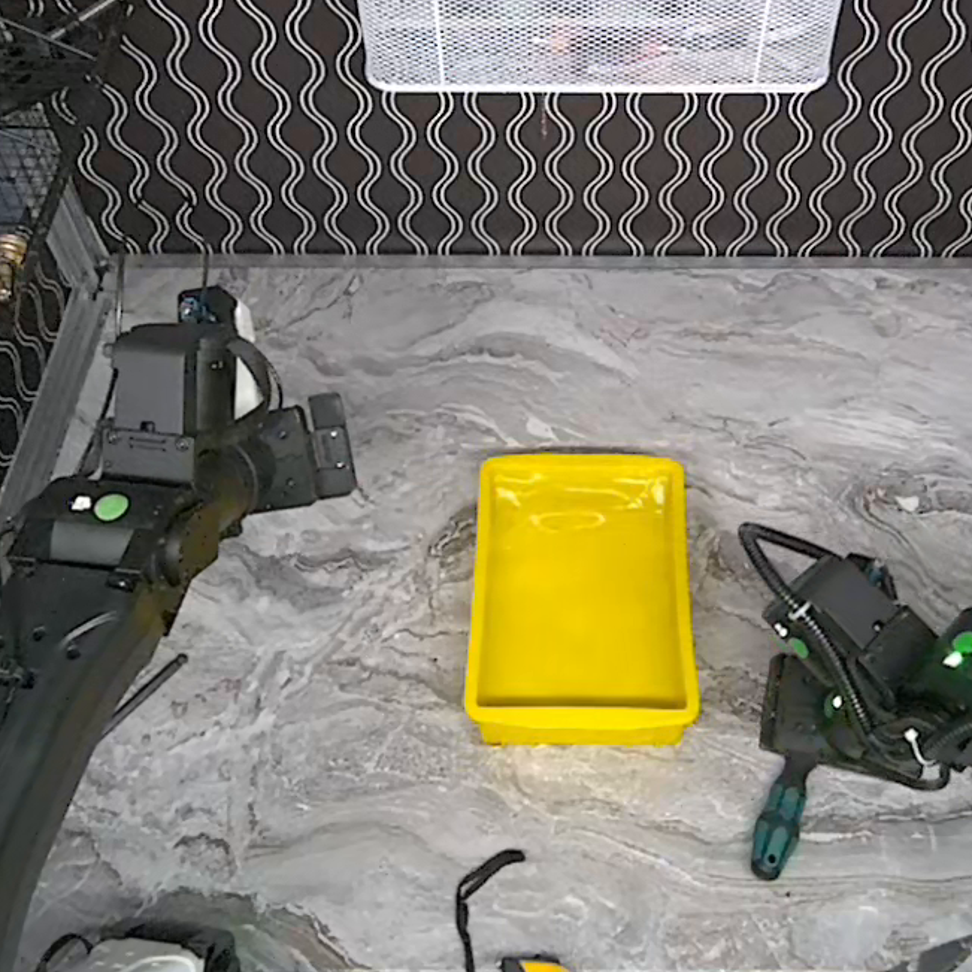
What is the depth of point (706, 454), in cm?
107.3
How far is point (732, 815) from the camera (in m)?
0.858
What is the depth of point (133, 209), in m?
1.217
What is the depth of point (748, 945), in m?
0.807
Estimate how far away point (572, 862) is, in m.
0.843
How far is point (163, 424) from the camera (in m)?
0.582
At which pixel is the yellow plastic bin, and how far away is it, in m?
(583, 617), 0.971 m
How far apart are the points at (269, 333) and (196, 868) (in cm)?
53.4
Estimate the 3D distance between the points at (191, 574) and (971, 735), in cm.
41.1
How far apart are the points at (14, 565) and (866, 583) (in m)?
0.465
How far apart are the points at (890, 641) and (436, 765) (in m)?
0.402
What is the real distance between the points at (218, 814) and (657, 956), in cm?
34.7
